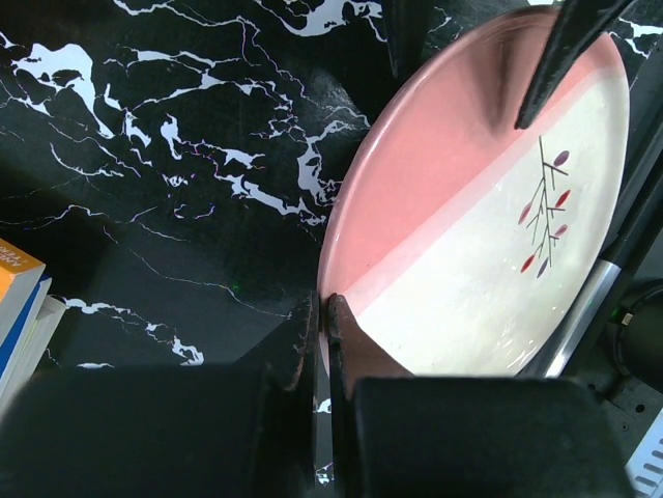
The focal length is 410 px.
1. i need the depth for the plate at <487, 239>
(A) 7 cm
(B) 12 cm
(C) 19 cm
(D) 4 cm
(C)
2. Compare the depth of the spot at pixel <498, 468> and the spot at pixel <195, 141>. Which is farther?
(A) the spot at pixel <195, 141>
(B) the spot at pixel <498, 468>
(A)
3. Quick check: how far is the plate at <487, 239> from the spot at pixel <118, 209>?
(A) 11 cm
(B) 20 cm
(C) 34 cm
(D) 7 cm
(B)
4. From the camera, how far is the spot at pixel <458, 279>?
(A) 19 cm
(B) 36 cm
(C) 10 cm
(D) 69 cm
(A)
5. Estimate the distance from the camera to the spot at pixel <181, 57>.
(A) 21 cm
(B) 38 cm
(A)
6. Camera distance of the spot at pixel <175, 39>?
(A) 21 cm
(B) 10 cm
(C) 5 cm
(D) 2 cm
(A)
